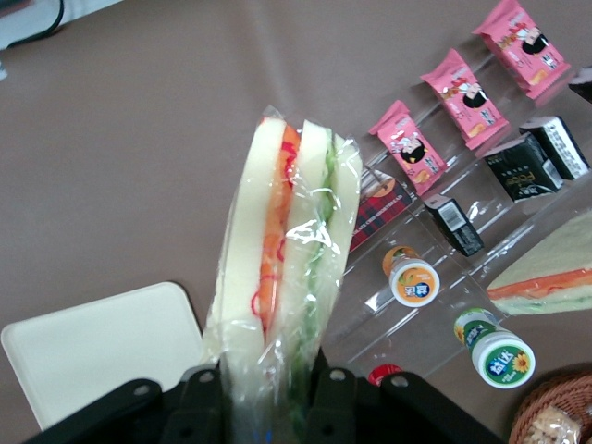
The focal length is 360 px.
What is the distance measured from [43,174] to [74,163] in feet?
0.203

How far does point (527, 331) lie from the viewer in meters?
0.583

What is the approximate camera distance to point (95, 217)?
0.613 metres

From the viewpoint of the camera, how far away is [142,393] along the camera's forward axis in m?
0.102

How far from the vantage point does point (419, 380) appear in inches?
4.14

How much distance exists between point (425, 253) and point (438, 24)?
0.337m

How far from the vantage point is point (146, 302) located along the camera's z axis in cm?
63.1

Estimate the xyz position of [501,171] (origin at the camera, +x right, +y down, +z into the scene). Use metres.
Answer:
(0.244, -0.062, 0.428)

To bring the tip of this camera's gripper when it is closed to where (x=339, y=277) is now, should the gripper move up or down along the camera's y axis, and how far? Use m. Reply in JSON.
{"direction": "up", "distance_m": 0.032}

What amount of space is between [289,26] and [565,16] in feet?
1.271

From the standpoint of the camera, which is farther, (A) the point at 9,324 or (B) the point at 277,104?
(A) the point at 9,324

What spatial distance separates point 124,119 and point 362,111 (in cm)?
38.3

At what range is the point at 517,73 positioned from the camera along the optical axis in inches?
18.00

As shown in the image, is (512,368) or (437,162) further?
(437,162)

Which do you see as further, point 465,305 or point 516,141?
point 465,305

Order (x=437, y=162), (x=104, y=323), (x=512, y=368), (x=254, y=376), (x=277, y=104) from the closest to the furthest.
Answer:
(x=254, y=376)
(x=512, y=368)
(x=437, y=162)
(x=277, y=104)
(x=104, y=323)

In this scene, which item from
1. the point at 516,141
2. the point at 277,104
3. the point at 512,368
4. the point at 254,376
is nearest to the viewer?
the point at 254,376

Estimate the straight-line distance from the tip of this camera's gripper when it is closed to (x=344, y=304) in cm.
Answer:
44.4

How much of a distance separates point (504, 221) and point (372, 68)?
0.310m

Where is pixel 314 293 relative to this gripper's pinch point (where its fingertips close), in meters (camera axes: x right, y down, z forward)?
(0.015, -0.028, -0.026)

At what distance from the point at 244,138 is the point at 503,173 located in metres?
0.369

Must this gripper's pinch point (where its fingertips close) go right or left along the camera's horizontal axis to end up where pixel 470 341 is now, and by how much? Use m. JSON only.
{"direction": "right", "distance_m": 0.195}

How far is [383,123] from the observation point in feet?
1.598

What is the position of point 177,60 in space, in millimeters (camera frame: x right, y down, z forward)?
(-192, -253, 553)

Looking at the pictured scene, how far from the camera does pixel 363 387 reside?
0.361 ft

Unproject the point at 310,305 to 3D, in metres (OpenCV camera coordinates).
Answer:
(0.004, 0.030, 0.127)

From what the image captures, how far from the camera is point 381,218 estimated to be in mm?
455
